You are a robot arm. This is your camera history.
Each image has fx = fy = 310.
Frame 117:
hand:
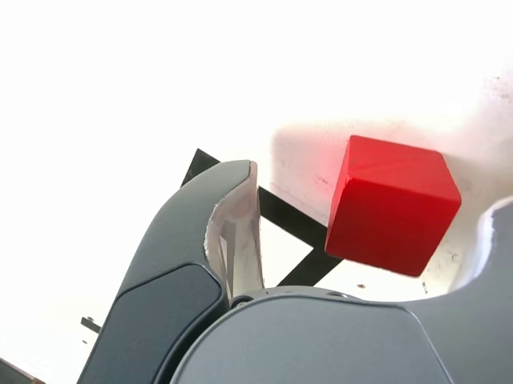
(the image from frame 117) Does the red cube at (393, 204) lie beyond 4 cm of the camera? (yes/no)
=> yes
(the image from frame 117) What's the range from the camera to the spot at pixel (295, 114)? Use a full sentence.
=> Seen from the camera, the spot at pixel (295, 114) lies at a depth of 14.7 cm.
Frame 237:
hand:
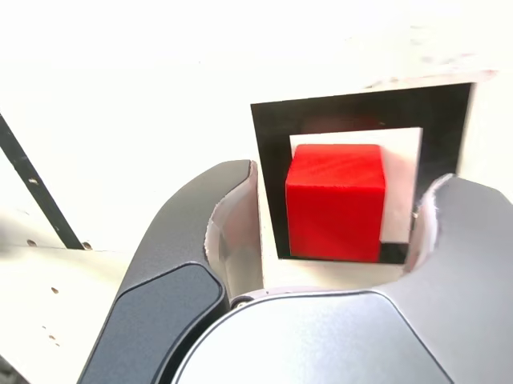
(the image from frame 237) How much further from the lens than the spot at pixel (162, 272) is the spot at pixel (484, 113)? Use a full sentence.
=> The front-to-back separation from the spot at pixel (162, 272) back to the spot at pixel (484, 113) is 6.1 cm.
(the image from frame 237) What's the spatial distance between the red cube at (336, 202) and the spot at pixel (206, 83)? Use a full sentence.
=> distance from the red cube at (336, 202) to the spot at pixel (206, 83) is roughly 8.7 cm
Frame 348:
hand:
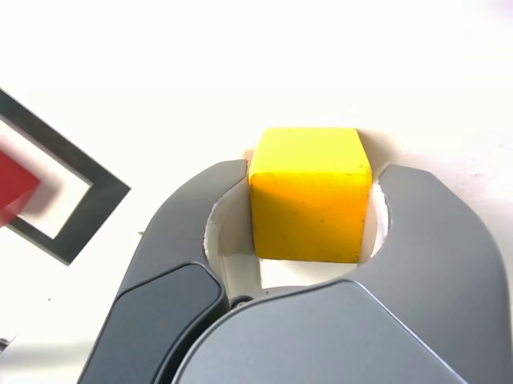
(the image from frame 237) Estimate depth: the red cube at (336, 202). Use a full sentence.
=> From the look of it, the red cube at (336, 202) is 13.0 cm from the camera.
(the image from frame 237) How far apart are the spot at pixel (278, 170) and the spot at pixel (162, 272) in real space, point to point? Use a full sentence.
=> In the real scene, the spot at pixel (278, 170) and the spot at pixel (162, 272) are separated by 11.2 cm, point to point.
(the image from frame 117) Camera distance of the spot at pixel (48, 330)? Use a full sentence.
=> The distance from the camera to the spot at pixel (48, 330) comes out to 38.4 cm.
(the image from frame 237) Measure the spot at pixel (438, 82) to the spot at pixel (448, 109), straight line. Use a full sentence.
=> Measured in 3D, the distance from the spot at pixel (438, 82) to the spot at pixel (448, 109) is 1.3 cm.
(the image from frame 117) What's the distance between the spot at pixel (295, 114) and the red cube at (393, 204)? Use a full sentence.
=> The real-world distance between the spot at pixel (295, 114) and the red cube at (393, 204) is approximately 6.4 cm.
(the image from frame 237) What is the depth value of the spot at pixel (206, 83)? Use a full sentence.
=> Looking through the camera, the spot at pixel (206, 83) is about 15.7 cm away.
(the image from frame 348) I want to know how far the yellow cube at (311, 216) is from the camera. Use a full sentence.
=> The z-distance from the camera to the yellow cube at (311, 216) is 10.3 cm.
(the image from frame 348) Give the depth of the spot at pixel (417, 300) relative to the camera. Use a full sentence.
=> The distance between the lens and the spot at pixel (417, 300) is 5.8 cm.
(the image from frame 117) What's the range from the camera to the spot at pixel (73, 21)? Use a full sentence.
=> In camera coordinates, the spot at pixel (73, 21) has a depth of 15.5 cm.
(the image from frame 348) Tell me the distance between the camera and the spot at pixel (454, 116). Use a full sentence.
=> The distance from the camera to the spot at pixel (454, 116) comes out to 12.3 cm.
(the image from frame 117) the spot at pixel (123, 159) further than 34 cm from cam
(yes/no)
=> no
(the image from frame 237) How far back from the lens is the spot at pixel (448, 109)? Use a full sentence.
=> Measured from the camera, the spot at pixel (448, 109) is 13.5 cm away.
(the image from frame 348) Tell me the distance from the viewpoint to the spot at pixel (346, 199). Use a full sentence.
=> The z-distance from the camera to the spot at pixel (346, 199) is 9.8 cm.
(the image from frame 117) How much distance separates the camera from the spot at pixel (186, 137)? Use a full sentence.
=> Along the camera's viewing axis, the spot at pixel (186, 137) is 17.2 cm out.
